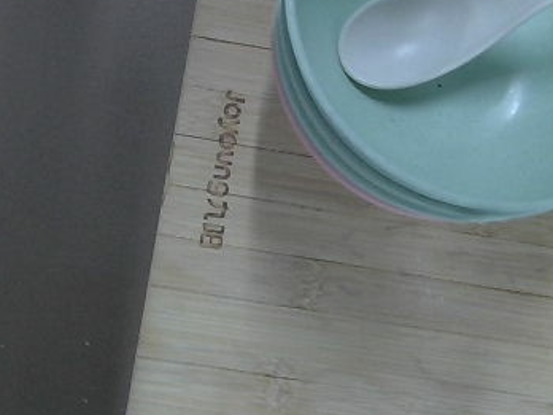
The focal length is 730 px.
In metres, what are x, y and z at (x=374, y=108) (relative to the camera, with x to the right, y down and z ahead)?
(0.036, -0.037, 0.272)

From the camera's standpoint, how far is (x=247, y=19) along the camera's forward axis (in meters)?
0.326

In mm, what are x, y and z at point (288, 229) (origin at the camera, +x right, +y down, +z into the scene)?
(5, 10, 329)

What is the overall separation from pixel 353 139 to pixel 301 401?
0.151m

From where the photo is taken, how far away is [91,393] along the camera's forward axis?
330mm

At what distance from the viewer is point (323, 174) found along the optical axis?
330 mm

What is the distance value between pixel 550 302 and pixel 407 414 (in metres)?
0.082

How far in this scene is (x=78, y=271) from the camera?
1.080 feet

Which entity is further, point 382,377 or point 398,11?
point 382,377

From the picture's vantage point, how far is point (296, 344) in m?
0.330

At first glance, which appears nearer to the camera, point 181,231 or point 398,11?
point 398,11

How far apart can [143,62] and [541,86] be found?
171mm

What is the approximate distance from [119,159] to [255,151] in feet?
0.201

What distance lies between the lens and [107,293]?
13.00 inches

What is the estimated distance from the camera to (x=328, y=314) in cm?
33.1

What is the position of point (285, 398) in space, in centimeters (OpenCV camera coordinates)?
(0.4, 8.3, 32.9)

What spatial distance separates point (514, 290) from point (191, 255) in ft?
0.481

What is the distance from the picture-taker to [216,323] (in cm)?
32.7

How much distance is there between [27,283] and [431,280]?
180 millimetres

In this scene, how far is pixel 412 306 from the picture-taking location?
334 mm

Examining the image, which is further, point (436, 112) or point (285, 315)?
point (285, 315)
